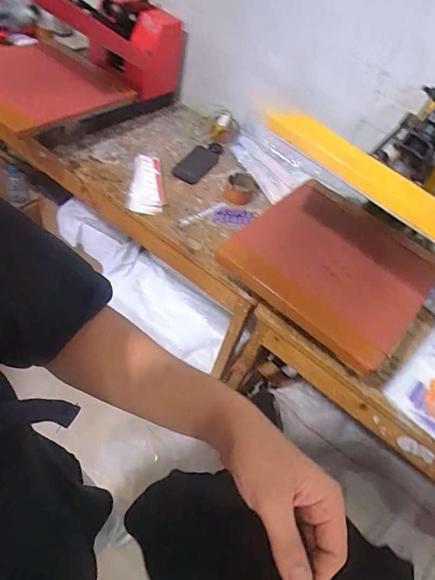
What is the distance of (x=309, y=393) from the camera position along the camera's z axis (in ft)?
4.677

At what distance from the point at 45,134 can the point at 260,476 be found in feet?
3.357

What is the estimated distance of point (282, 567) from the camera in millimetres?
283

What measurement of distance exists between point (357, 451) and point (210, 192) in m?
0.969

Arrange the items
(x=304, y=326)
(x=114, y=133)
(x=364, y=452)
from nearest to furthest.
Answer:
1. (x=304, y=326)
2. (x=114, y=133)
3. (x=364, y=452)

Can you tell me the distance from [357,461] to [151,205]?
106.2 centimetres

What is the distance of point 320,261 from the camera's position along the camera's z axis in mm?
809

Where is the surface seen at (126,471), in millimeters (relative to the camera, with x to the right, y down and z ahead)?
(-307, 612, 1366)

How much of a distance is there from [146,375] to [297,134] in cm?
44.7

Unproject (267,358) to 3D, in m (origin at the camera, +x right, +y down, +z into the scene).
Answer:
(0.189, 0.256, 1.526)

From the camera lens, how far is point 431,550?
1232mm

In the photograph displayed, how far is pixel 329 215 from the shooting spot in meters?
0.995

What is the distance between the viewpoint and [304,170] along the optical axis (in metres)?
1.213

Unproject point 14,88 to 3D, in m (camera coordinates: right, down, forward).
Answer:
(-0.673, -0.667, 1.343)

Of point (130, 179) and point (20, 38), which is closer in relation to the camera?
point (130, 179)

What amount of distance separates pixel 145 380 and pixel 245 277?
0.442 metres

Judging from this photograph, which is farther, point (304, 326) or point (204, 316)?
point (204, 316)

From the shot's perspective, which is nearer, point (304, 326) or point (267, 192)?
point (304, 326)

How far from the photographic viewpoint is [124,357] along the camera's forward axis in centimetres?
39.5

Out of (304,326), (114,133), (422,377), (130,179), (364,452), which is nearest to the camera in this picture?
(304,326)

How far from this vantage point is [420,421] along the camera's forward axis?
818 millimetres

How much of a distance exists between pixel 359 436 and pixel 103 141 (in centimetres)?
121.6

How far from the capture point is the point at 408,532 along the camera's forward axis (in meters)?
1.272
